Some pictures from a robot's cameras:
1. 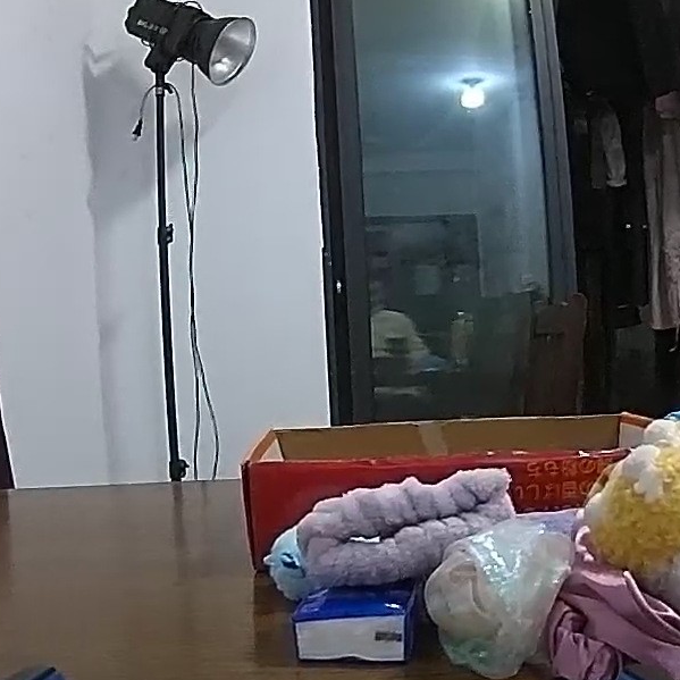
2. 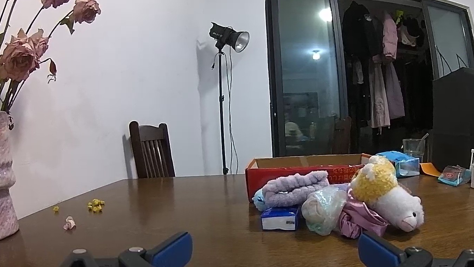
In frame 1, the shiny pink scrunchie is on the right.
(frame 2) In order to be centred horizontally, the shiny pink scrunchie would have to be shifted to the left.
